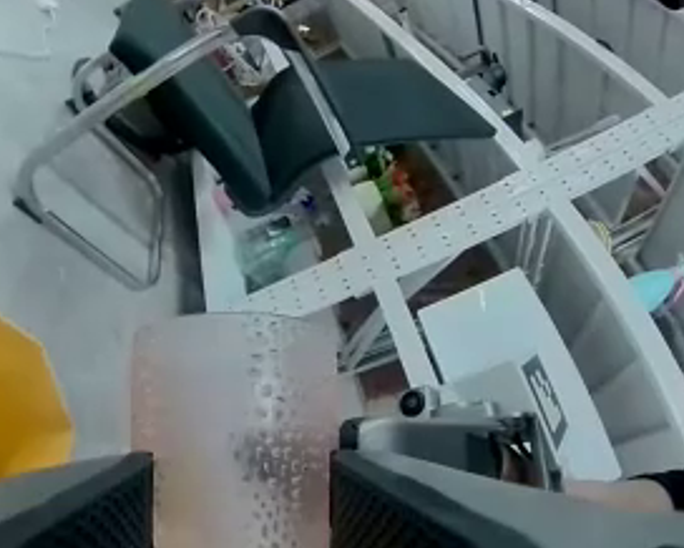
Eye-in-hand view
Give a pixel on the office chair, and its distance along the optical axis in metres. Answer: x=267, y=119, 1.06 m
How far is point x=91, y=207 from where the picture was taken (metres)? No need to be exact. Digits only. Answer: 0.88
